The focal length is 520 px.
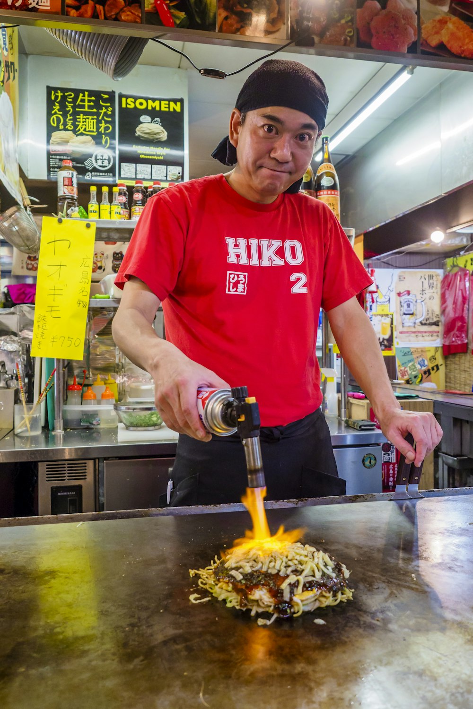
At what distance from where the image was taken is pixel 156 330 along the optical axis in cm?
354

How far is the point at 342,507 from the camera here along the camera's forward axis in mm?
1469

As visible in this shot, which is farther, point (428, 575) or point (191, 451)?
point (191, 451)

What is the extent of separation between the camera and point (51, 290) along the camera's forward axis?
2775 mm

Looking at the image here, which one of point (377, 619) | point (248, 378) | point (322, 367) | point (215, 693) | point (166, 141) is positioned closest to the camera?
point (215, 693)

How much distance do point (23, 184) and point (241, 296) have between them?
9.31ft

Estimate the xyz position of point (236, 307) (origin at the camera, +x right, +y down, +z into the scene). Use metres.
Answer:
(0.00, -0.14, 1.58)

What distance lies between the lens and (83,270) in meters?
2.83

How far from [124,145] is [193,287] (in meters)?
2.85

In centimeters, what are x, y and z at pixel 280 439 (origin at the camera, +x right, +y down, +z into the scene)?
(14, 26, 162)

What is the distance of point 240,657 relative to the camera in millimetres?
795

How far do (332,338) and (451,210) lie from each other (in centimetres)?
218

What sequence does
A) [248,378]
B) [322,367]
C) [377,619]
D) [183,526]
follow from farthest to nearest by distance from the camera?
[322,367], [248,378], [183,526], [377,619]

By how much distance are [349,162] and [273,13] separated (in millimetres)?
4431

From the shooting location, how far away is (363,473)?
2.80m

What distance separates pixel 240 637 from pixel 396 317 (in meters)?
7.47

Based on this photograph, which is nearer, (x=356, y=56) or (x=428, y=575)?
(x=428, y=575)

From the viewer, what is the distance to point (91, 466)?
2.50 meters

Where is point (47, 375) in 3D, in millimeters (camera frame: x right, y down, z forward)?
(-1086, 121, 2998)

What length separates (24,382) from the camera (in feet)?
9.83

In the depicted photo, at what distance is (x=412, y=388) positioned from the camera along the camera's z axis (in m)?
6.43

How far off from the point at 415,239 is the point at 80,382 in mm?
3770

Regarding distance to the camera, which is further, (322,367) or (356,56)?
(322,367)
